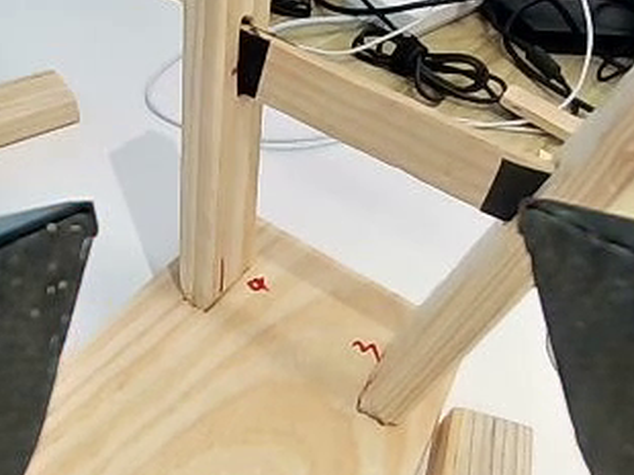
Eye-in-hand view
> Say how much deeper the spot at pixel (x=455, y=347) sits than the spot at pixel (x=612, y=369). Reply in plain English.
It's 149 mm farther away.
> What is the distance between the spot at pixel (x=455, y=428) and the spot at pixel (x=624, y=136), measured point to point? Reply in plain English.
Around 142 mm, point to point.
> Camera distance of the spot at pixel (x=622, y=326)? Reply in plain English.
The spot at pixel (x=622, y=326) sits about 74 mm away.
